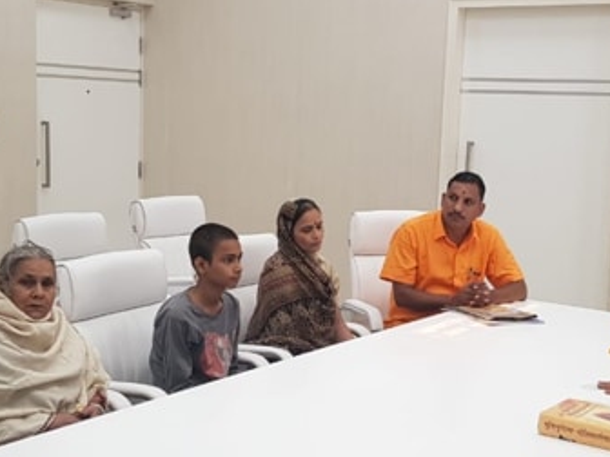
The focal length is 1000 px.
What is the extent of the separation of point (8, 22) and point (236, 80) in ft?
5.28

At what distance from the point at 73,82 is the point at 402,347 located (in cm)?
398

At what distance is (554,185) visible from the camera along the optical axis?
19.4 ft

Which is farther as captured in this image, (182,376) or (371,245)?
(371,245)

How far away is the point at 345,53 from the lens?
6.39 meters

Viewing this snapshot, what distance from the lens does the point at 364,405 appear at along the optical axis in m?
2.58

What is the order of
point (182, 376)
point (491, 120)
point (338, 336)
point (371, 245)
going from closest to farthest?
point (182, 376), point (338, 336), point (371, 245), point (491, 120)

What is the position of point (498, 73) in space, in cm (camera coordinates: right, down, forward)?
(113, -91, 601)

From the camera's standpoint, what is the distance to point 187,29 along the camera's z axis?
6952 millimetres

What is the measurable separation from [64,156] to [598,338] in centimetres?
405

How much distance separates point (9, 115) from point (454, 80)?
2.69 m

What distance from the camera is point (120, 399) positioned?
9.69ft

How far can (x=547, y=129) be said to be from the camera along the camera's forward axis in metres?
5.89

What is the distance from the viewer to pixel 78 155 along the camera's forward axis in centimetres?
663

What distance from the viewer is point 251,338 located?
3.86 m

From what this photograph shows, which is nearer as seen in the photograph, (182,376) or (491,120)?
(182,376)

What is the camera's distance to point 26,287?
111 inches

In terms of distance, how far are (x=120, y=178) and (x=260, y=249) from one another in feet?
9.81

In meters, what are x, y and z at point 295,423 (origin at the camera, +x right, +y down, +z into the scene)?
(-0.02, 0.47, 2.39)

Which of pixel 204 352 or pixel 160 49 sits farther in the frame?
pixel 160 49

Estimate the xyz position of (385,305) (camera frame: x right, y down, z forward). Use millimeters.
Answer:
(368, 353, 4606)

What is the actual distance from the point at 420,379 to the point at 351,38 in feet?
12.6

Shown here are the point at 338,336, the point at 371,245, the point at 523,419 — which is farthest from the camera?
the point at 371,245
